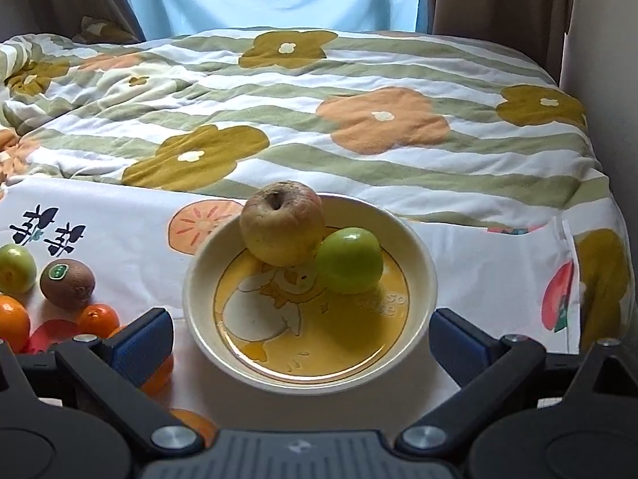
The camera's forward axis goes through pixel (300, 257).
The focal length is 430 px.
Where would the small glossy green apple be in the camera's coordinate system (x forward, y right, z down)? Give x, y, z in millimeters.
Answer:
[318, 39, 35]
